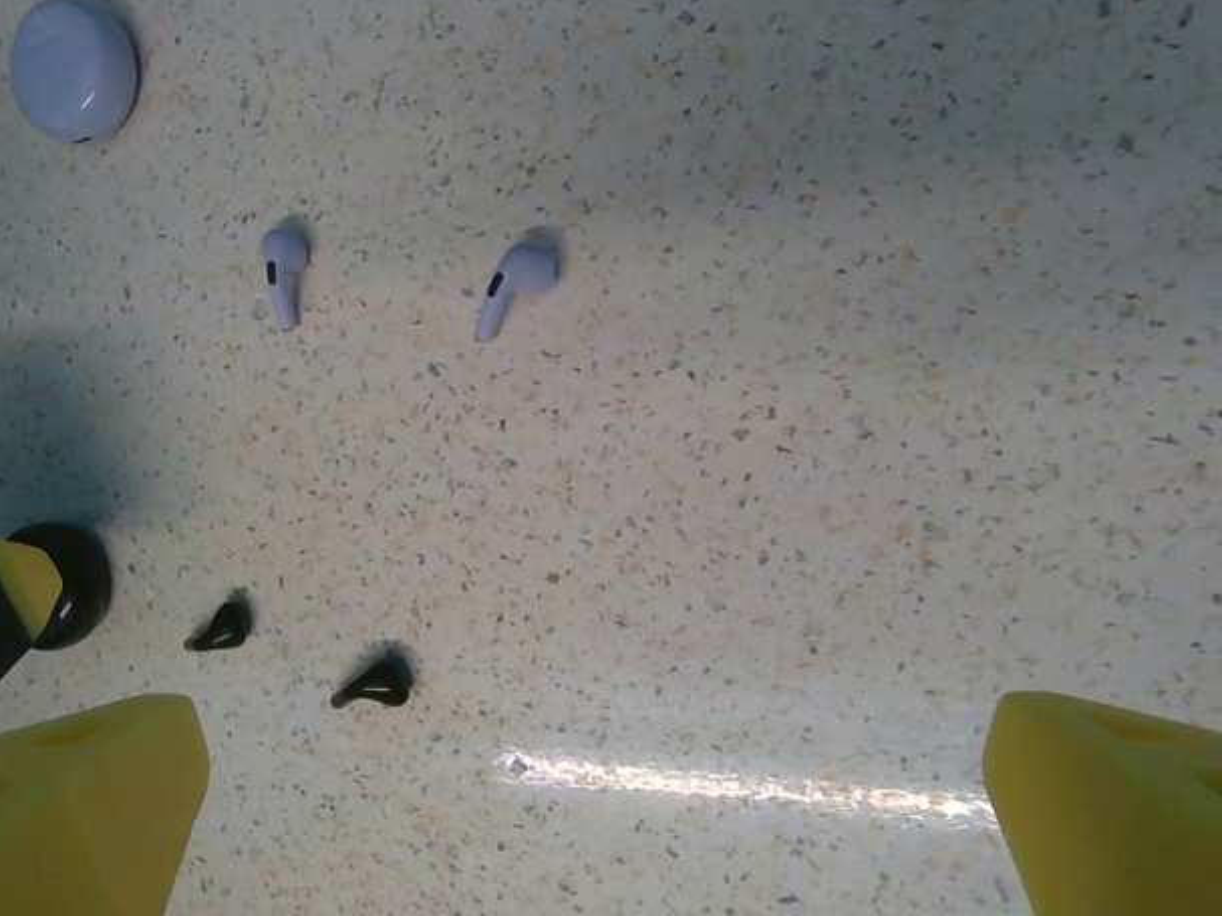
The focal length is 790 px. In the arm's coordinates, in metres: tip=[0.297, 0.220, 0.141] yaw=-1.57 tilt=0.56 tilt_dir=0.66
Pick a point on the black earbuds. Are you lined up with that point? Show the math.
Black earbuds: at (371, 683)
Going straight down, the gripper lands at: (763, 554)
Gap right in the image ≈ -0.124 m
Gap up in the image ≈ -0.047 m
Image right, in the arm's axes = (cos(yaw), sin(yaw)) = (cos(-1.57), sin(-1.57)) = (0.001, -1.000)
Image up, in the arm's axes = (-sin(yaw), cos(yaw)) = (1.000, 0.001)
Move = gap right × image right + gap up × image up = -0.124 × (0.001, -1.000) + (-0.047) × (1.000, 0.001) = (-0.047, 0.124) m
New position = tip + move = (0.297, 0.220) + (-0.047, 0.124) = (0.250, 0.344) m
Distance to move = √((-0.047)² + 0.124²) = 0.133 m
Lined up (within 0.02 m)? 0.133 ≥ 0.02, so no
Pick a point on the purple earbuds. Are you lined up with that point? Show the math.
Purple earbuds: at (514, 286)
Going straight down, the gripper lands at: (763, 554)
Gap right in the image ≈ -0.067 m
Gap up in the image ≈ 0.075 m
Image right, in the arm's axes = (cos(yaw), sin(yaw)) = (cos(-1.57), sin(-1.57)) = (0.001, -1.000)
Image up, in the arm's axes = (-sin(yaw), cos(yaw)) = (1.000, 0.001)
Move = gap right × image right + gap up × image up = -0.067 × (0.001, -1.000) + 0.075 × (1.000, 0.001) = (0.075, 0.067) m
New position = tip + move = (0.297, 0.220) + (0.075, 0.067) = (0.372, 0.287) m
Distance to move = √(0.075² + 0.067²) = 0.101 m
Lined up (within 0.02 m)? 0.101 ≥ 0.02, so no
